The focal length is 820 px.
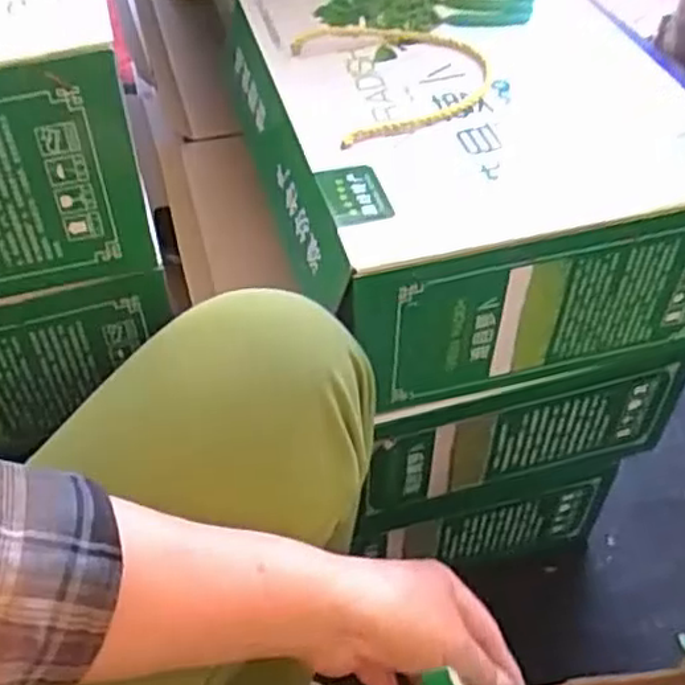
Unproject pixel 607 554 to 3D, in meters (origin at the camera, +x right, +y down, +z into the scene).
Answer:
(0.246, 0.199, 0.812)

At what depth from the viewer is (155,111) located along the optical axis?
116.7cm

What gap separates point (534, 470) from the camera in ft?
2.231

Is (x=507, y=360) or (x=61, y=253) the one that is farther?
(x=507, y=360)

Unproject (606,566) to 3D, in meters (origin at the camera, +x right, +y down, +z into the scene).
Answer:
(0.242, 0.208, 0.803)

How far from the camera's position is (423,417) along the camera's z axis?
582 mm

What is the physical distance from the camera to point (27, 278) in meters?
0.441

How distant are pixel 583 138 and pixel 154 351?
355 mm

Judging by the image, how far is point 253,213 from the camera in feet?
2.809

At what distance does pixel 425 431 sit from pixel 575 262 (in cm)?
16.0

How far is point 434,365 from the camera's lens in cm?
55.0

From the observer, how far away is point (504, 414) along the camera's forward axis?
24.15 inches

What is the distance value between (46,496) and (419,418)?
311mm

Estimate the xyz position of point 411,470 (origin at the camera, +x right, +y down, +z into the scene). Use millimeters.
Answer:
(50, 94, 620)

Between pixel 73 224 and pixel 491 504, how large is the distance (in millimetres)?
436

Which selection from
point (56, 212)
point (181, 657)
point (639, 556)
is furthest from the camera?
point (639, 556)

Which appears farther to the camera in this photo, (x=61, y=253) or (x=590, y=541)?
(x=590, y=541)

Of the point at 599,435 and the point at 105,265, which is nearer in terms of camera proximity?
the point at 105,265

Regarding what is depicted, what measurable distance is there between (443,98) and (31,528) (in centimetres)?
41.3

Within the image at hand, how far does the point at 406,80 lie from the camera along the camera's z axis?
1.985ft

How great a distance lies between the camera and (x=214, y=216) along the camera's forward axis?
85.5 centimetres

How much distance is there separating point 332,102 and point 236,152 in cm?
25.4

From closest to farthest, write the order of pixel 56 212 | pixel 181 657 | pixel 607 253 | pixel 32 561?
pixel 32 561 → pixel 181 657 → pixel 56 212 → pixel 607 253
